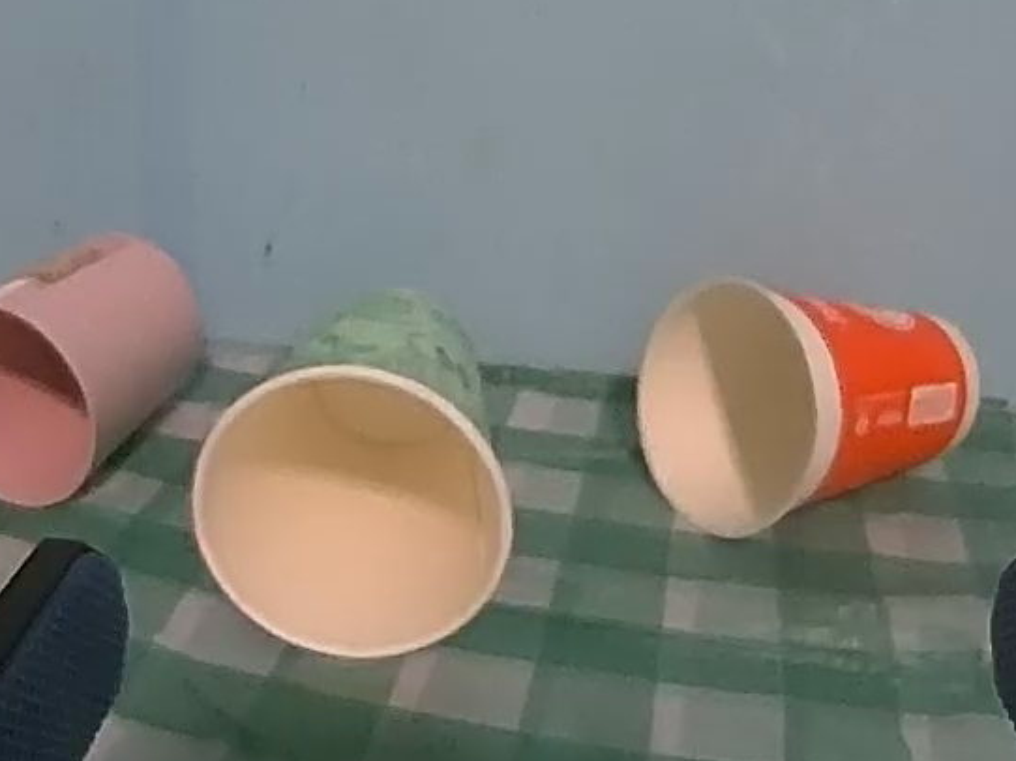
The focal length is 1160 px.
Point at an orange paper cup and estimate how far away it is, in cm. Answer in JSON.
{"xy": [771, 403], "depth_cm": 38.7}
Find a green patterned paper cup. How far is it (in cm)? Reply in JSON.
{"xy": [353, 514], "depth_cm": 34.7}
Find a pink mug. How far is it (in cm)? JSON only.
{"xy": [30, 377], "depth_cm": 38.6}
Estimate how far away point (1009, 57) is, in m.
0.430
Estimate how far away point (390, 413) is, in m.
0.318
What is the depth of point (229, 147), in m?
0.462
